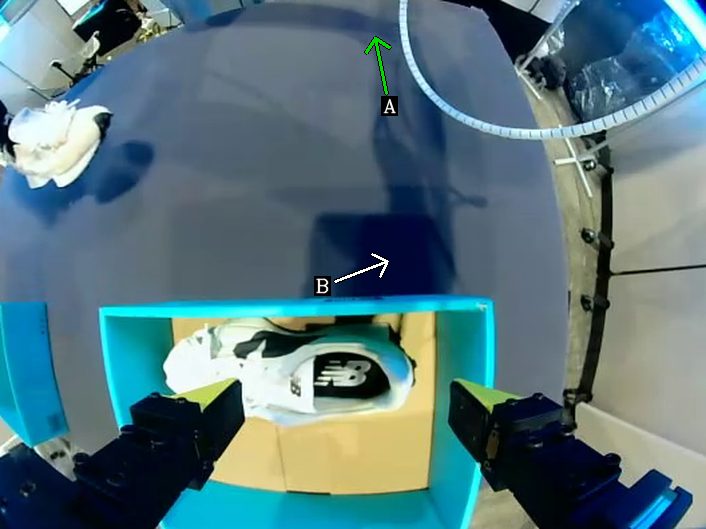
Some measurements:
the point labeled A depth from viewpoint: 0.390 meters.
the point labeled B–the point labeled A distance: 0.410 meters.
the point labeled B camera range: 0.351 meters.
